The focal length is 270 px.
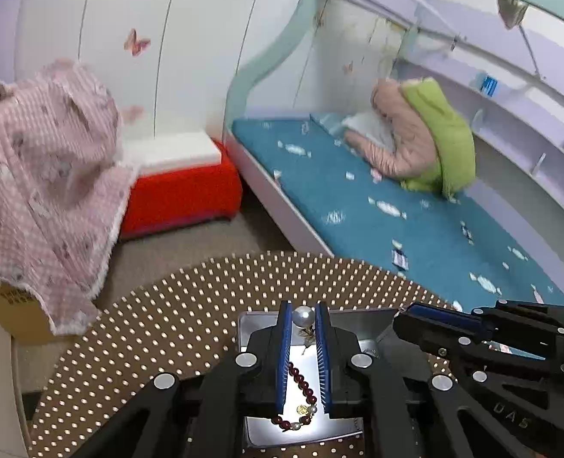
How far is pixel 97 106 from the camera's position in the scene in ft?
2.252

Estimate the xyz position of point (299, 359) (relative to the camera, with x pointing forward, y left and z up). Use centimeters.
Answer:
(21.7, -1.4, -11.7)

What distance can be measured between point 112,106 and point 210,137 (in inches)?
25.13

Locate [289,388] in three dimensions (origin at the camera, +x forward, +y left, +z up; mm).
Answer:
(195, -4, -135)

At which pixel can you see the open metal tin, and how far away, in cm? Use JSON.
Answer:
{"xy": [259, 435], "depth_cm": 15.8}

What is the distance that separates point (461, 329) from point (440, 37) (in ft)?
6.401

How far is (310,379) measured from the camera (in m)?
0.203

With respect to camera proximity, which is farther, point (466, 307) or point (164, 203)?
point (164, 203)

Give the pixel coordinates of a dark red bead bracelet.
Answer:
(307,391)

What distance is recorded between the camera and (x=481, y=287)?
2.425 feet

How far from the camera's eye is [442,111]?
103.3cm

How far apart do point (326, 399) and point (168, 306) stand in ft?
0.688

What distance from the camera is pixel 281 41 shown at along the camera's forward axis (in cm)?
110.6

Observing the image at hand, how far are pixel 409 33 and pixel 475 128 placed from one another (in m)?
0.854

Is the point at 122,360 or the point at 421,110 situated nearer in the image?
the point at 122,360

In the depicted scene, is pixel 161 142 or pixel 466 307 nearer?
pixel 466 307

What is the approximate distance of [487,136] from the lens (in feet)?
3.632

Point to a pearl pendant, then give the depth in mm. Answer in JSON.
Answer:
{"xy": [303, 316], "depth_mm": 122}

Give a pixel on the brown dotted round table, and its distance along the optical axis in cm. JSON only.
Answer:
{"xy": [165, 324], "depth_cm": 21.8}

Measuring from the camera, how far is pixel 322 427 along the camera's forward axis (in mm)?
170

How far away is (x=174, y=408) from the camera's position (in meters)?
0.057
